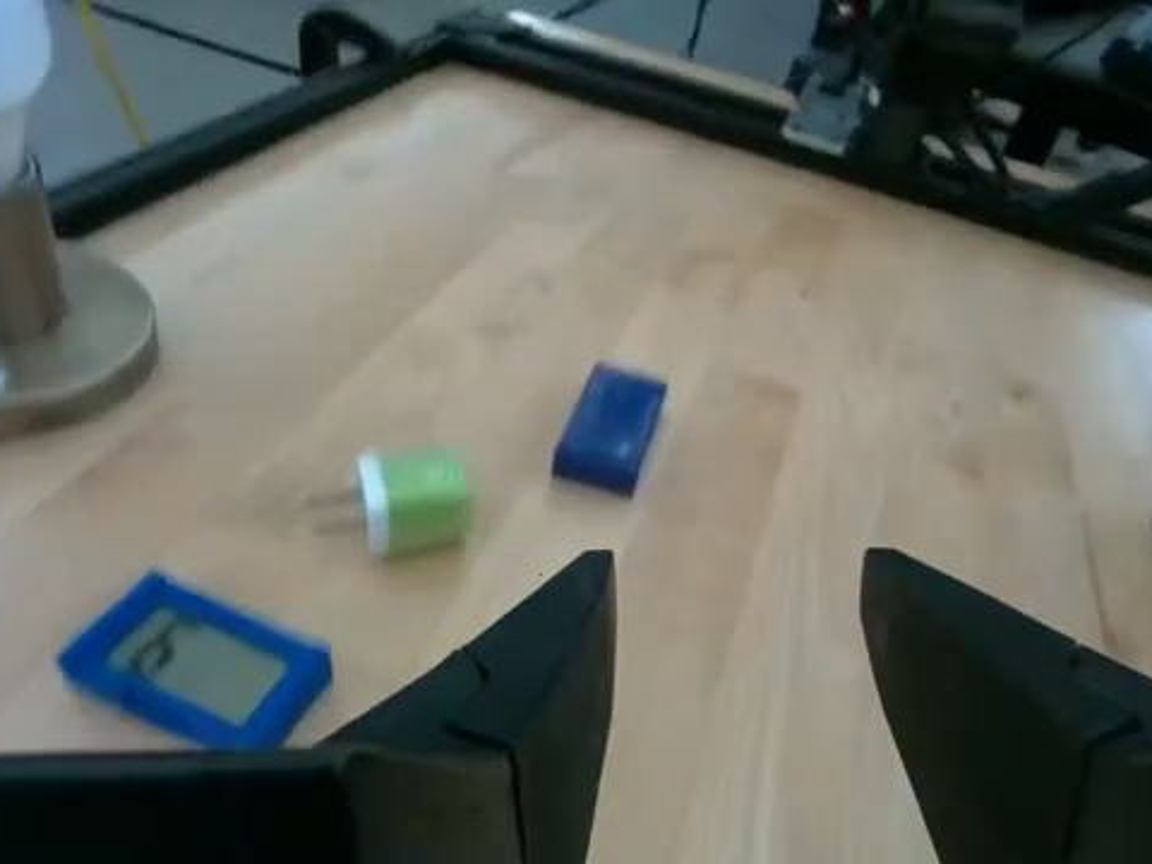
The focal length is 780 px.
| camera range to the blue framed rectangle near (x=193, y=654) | 0.221 metres |
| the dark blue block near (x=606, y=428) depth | 0.319 metres |
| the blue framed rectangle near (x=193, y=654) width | 0.036 metres |
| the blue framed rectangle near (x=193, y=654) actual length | 0.065 metres |
